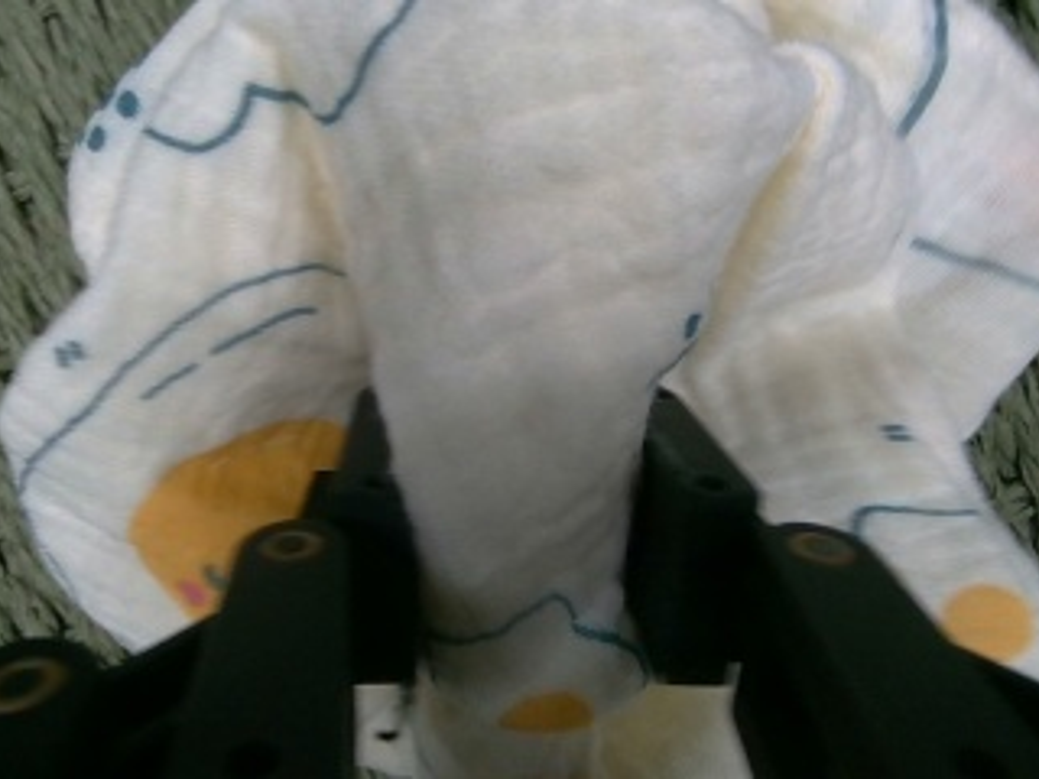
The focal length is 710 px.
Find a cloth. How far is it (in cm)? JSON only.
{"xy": [524, 209], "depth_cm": 8.0}
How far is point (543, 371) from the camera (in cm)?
8.2
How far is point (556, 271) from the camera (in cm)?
8.1
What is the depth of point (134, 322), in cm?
9.0
